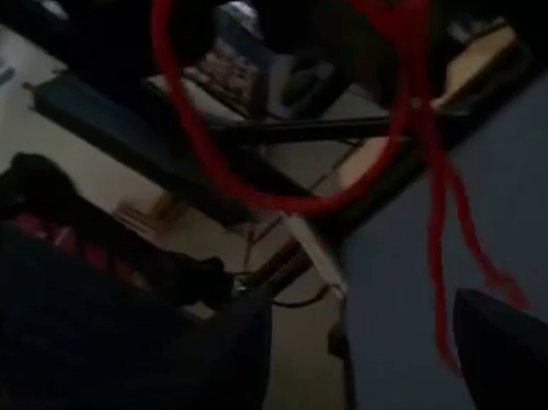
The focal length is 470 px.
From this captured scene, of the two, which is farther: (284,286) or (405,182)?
(284,286)

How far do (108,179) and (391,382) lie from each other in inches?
161.40

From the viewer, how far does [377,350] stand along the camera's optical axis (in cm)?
47.8

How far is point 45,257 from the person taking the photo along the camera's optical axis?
2343mm

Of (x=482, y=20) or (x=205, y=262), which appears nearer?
(x=482, y=20)

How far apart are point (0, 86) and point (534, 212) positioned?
15.059 feet

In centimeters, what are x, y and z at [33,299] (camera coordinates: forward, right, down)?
(220.3, -107.9, 43.0)

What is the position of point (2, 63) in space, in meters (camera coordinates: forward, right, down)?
(4.088, -2.197, -1.149)

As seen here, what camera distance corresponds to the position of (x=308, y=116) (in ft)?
3.240

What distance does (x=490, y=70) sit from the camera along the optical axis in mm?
561

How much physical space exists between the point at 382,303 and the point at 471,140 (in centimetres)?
22.0

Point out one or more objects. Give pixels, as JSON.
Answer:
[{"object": "band", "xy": [271, 109]}]

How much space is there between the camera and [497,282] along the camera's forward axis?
0.395 metres

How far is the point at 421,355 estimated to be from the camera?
1.388 ft

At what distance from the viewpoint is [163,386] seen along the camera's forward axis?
63mm

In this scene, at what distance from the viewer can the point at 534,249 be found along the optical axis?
0.380m

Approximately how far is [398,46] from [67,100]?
3.447m

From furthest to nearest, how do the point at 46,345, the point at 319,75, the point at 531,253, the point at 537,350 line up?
the point at 46,345 > the point at 319,75 > the point at 531,253 > the point at 537,350
